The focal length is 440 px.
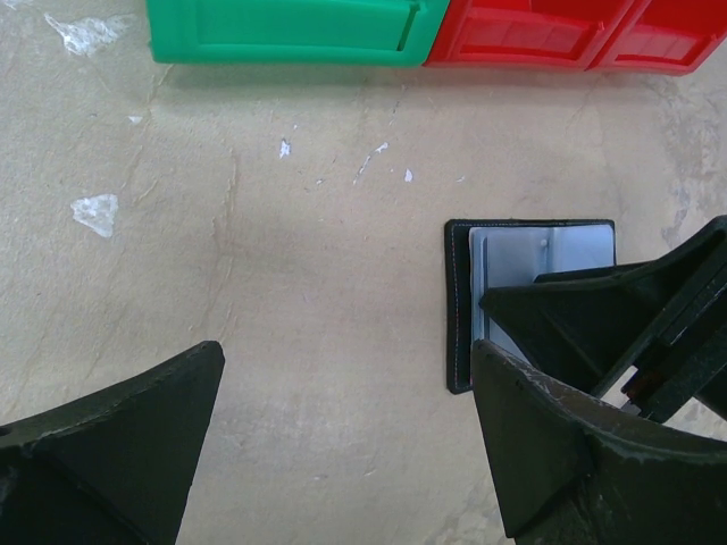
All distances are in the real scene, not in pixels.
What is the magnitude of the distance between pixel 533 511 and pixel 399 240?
16.7 cm

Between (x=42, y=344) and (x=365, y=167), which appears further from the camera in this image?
(x=365, y=167)

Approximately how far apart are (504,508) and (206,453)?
5.65 inches

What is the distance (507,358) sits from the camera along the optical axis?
0.124 m

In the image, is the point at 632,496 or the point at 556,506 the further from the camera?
the point at 556,506

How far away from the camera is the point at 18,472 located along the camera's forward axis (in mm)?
60

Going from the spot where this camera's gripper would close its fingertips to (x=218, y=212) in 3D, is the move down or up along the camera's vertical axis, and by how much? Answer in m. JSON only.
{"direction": "up", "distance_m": 0.053}

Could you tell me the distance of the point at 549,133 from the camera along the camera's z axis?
296 millimetres

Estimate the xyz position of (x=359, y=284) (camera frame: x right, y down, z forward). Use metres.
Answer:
(-0.005, 0.004, 0.235)

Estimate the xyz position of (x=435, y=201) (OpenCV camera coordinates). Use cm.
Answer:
(3.8, -4.3, 25.5)

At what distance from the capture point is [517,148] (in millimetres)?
283

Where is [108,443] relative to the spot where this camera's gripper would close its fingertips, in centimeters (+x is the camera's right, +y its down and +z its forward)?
(-4.0, 0.6, -6.7)

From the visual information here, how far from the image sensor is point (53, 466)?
0.067 m

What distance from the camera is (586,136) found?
1.030ft

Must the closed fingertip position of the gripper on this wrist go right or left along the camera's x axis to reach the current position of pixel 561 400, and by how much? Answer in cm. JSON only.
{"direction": "right", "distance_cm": 4.9}

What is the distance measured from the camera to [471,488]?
0.926ft

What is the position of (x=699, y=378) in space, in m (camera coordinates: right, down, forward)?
(0.132, 0.041, 0.174)

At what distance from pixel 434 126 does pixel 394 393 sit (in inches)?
6.04

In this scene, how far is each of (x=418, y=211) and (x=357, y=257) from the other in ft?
0.151

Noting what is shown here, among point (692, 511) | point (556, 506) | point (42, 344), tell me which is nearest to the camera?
point (692, 511)

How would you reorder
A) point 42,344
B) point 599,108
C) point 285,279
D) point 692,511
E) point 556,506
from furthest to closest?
point 599,108
point 285,279
point 42,344
point 556,506
point 692,511

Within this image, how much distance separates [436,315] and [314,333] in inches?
3.02

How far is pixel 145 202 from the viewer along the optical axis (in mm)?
185

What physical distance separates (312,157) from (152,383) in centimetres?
14.5

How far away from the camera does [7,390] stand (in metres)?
0.167

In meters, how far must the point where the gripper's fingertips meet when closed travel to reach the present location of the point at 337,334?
0.083

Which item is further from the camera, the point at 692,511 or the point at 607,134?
the point at 607,134
